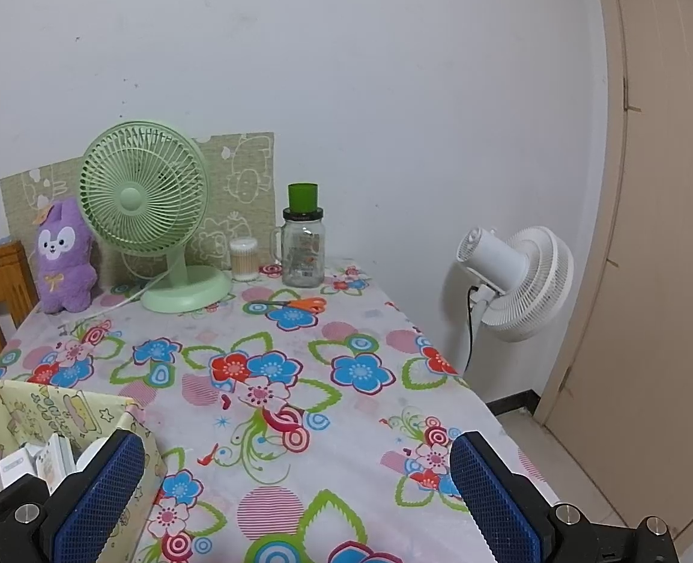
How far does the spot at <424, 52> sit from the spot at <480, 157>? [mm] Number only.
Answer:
295
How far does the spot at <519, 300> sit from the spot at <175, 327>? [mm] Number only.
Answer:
698
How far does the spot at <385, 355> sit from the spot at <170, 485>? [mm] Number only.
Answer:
320
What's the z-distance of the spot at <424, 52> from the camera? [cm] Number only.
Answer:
71.6
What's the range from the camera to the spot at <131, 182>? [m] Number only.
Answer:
0.444
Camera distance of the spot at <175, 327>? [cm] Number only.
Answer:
53.7
